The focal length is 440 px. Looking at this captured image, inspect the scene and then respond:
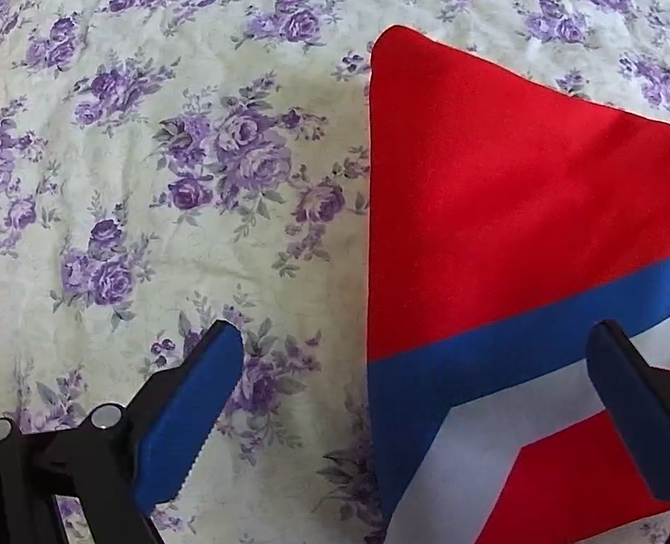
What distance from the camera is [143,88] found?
0.202 m

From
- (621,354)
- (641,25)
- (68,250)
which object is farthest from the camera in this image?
(641,25)

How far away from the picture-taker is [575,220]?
5.06 inches

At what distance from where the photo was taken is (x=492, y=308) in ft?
0.416

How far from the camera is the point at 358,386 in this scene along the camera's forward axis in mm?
155

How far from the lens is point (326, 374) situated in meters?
0.157

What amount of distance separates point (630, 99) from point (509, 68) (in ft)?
0.244

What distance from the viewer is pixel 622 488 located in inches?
4.03

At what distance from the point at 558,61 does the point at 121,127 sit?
0.235 m

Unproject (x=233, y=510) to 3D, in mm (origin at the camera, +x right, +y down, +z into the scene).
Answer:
(-40, 87, 140)

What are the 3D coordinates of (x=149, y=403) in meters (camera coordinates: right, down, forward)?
(-0.041, 0.029, 0.085)

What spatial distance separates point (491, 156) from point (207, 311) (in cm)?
12.0

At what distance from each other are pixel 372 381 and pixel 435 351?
22 mm

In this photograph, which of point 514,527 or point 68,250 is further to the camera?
point 68,250

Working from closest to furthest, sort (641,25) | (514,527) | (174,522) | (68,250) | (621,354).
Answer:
1. (621,354)
2. (514,527)
3. (174,522)
4. (68,250)
5. (641,25)

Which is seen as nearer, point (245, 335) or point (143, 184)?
point (245, 335)

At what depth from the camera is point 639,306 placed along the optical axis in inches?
4.43

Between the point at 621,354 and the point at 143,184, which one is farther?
the point at 143,184

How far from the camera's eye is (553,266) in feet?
0.413

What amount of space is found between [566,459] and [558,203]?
85 mm

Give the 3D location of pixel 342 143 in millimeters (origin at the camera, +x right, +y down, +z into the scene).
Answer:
(3, -56, 186)

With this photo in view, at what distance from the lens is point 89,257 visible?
0.175 meters

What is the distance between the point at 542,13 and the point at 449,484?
0.832 ft
